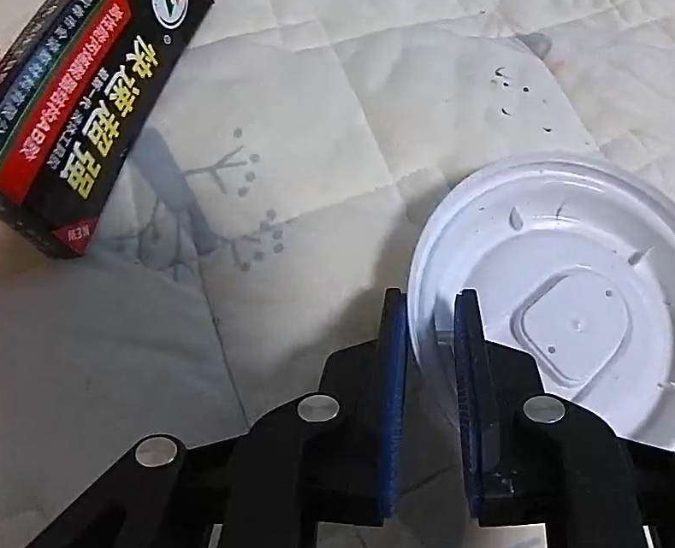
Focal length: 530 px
Checking the spot at (500, 473) against the spot at (532, 347), the one with less depth is the spot at (500, 473).
Between the spot at (300, 109) and the spot at (387, 367), the object deeper in the scene is the spot at (300, 109).
Measured from the camera, the farther of the spot at (642, 476) and the spot at (541, 237) is the spot at (541, 237).
